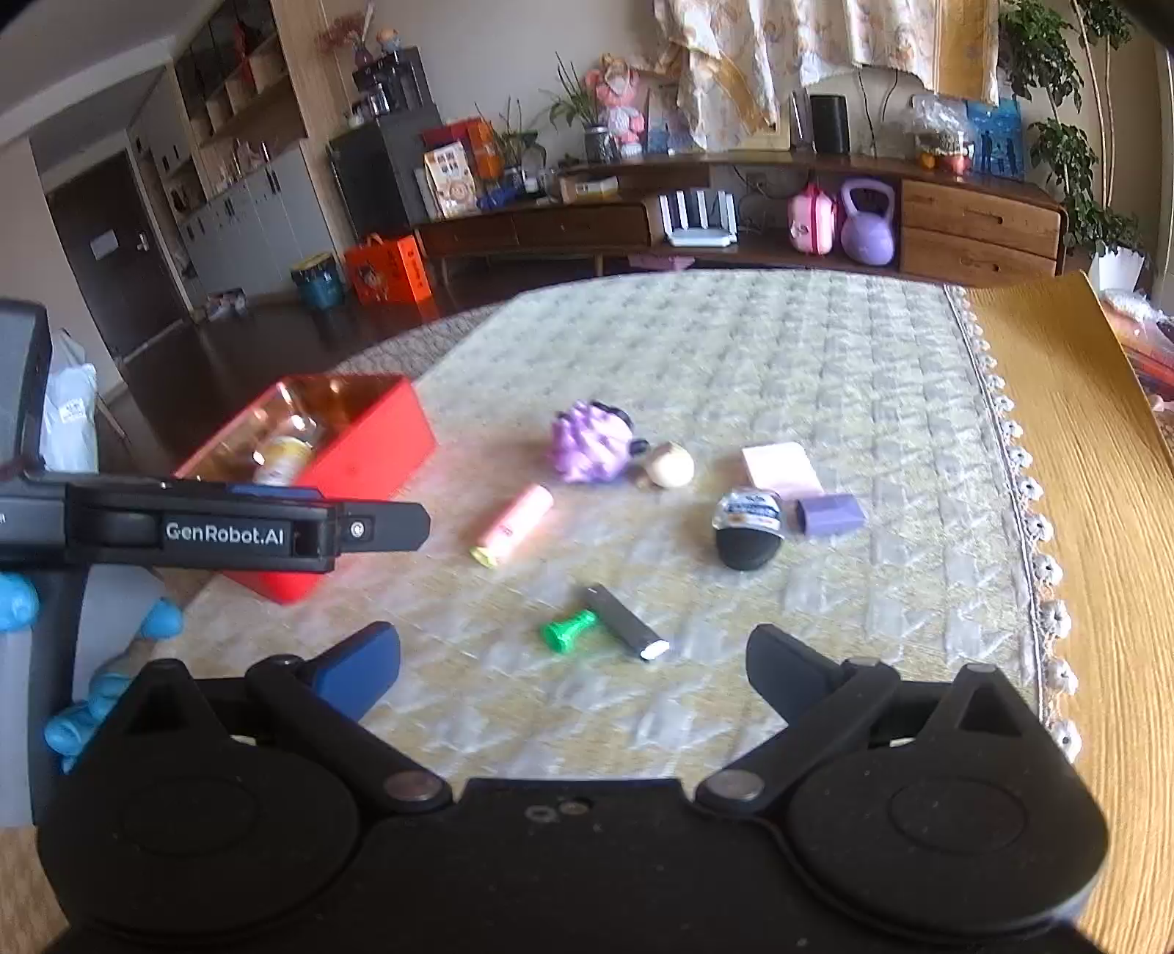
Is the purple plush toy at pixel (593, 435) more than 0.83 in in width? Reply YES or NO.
YES
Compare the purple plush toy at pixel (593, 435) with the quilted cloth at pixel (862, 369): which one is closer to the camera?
The purple plush toy.
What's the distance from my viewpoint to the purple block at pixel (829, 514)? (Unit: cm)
Estimated at 27.1 cm.
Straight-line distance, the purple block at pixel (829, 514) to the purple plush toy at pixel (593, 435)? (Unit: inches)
Around 5.6 in.
